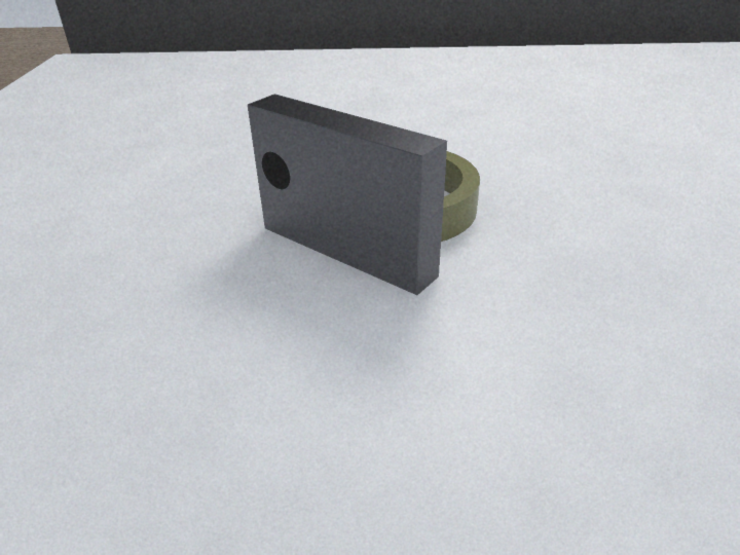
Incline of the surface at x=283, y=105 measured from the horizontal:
0 deg
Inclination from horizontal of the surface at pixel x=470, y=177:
0 deg
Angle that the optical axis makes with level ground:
36 deg
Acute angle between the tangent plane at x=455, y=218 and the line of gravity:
0 deg
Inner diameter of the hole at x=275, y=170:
1 inch
